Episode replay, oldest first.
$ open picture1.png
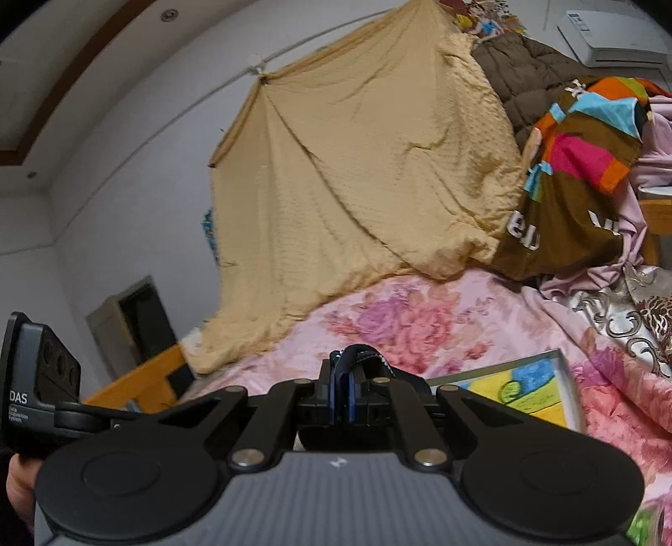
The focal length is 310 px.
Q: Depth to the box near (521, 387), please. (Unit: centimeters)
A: About 37.9 cm
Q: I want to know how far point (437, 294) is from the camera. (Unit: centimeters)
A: About 72.1 cm
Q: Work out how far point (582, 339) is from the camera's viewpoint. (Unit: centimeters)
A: About 35.3 cm
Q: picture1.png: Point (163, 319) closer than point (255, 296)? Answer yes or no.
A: No
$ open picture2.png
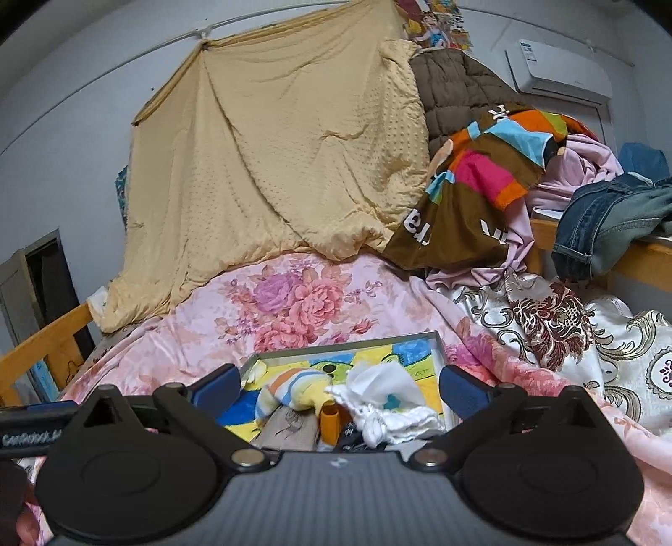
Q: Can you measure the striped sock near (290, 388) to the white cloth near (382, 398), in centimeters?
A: About 13.5 cm
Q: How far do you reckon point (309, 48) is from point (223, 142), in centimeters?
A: About 57.2 cm
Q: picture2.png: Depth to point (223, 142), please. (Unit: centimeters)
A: About 102.3 cm
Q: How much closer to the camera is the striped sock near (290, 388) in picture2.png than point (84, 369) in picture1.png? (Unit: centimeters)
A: 152.8 cm
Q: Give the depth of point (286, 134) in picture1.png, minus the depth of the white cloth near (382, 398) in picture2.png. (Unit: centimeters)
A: 82.3 cm
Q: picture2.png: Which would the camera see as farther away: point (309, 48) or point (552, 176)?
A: Point (309, 48)
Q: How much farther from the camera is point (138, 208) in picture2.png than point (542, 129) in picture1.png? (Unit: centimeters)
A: 51.6 cm
